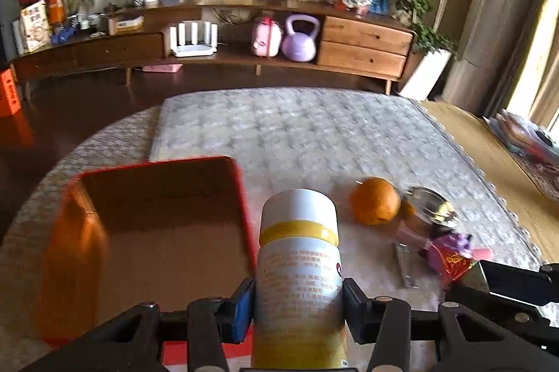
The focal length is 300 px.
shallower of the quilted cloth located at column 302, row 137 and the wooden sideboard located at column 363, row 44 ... quilted cloth
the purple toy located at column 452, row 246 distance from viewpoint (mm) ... 289
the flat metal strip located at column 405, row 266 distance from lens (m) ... 0.316
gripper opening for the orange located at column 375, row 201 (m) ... 0.058
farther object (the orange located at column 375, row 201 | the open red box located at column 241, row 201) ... orange
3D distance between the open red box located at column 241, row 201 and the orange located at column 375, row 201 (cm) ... 14.1
